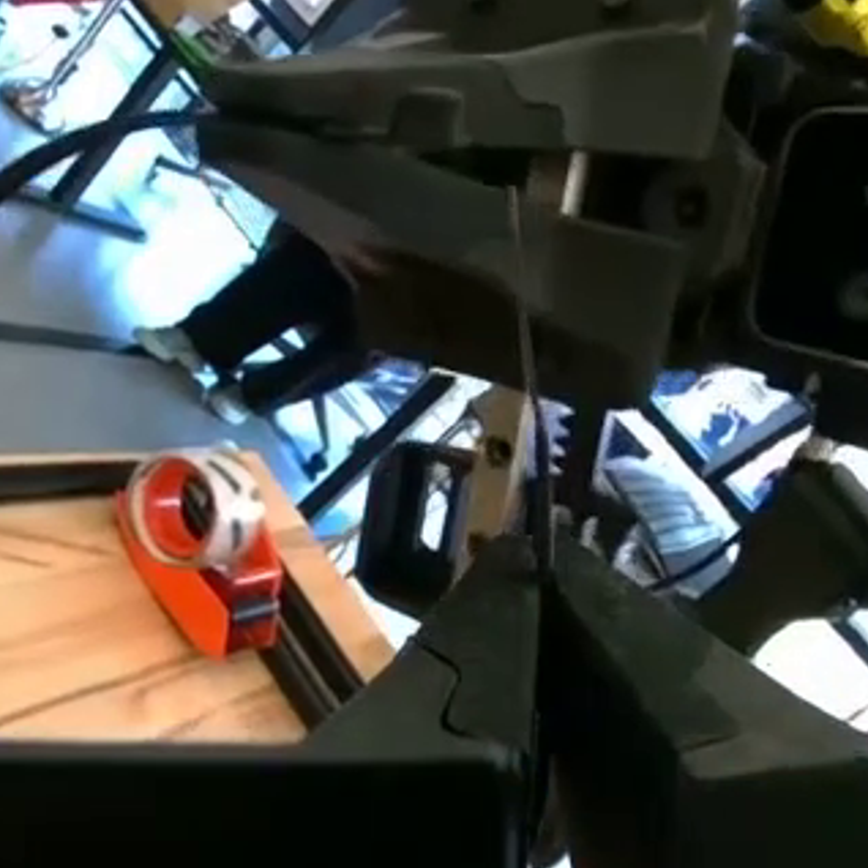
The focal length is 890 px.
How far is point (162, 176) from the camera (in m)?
4.255
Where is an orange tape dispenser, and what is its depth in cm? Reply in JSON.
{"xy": [208, 550], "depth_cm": 65.9}
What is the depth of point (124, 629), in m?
0.622
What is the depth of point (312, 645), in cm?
75.6
